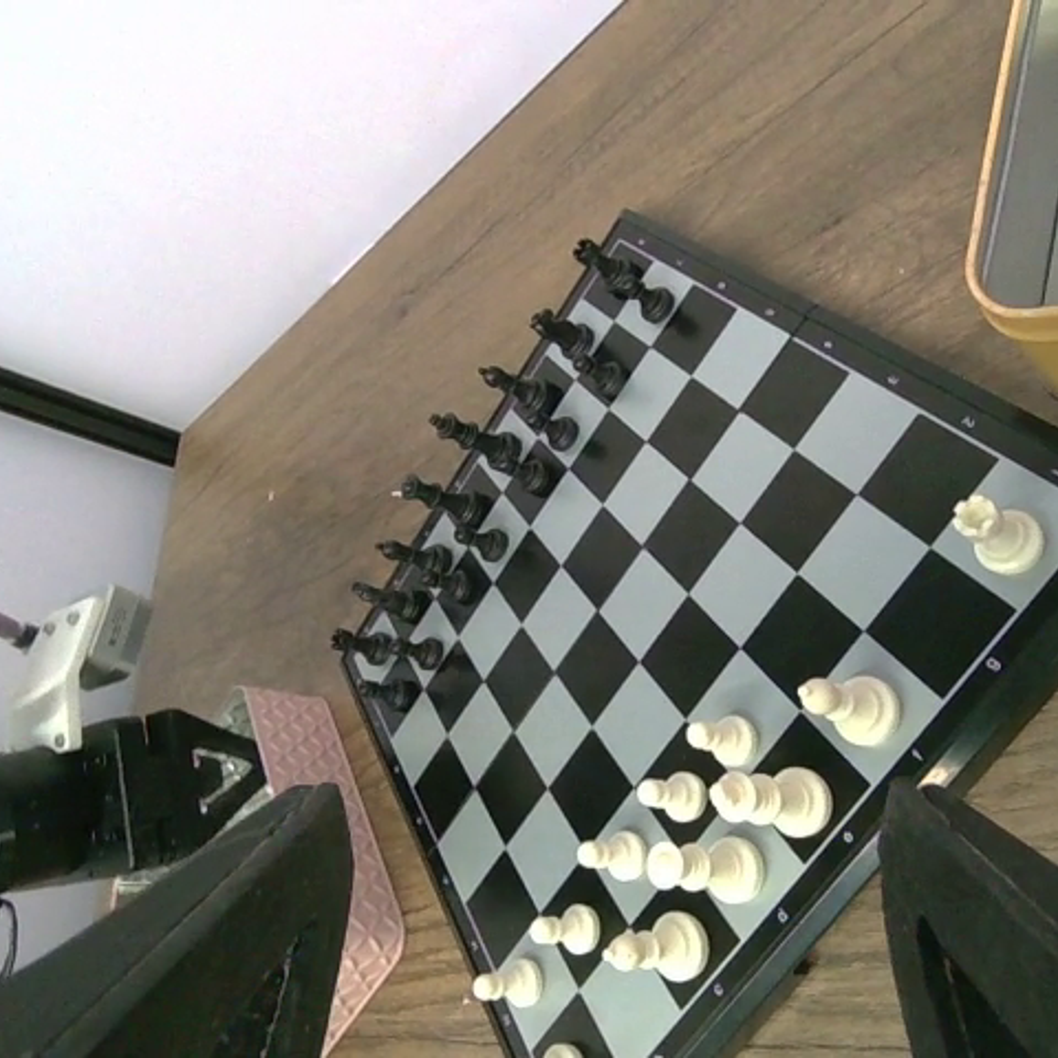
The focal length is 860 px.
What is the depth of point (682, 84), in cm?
43.4
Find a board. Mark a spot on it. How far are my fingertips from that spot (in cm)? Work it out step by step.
Where the fingertips would meet: at (613, 839), depth ≈ 9.5 cm
Board: at (783, 508), depth ≈ 29.3 cm
Ahead = object depth - fingertip depth = 29.3 - 9.5 = 19.8 cm
Right of the fingertips ≈ 6.1 cm
Down from the fingertips ≈ -4.1 cm
Total distance = √(ahead² + right² + down²) = √(19.8² + 6.1² + (-4.1)²) = 21.1 cm
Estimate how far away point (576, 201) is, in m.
0.471
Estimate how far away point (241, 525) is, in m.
0.670
